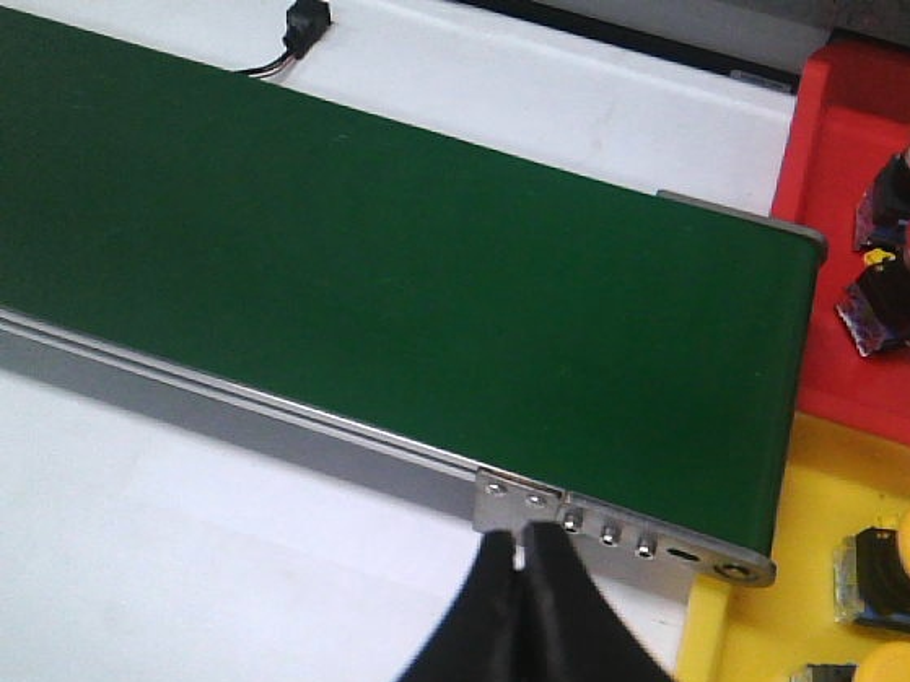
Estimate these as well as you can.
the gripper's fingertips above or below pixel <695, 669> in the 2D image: above
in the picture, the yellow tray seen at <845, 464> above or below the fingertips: above
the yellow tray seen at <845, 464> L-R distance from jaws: 14.7 cm right
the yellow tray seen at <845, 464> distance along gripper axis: 23.5 cm
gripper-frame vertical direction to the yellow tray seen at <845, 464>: down
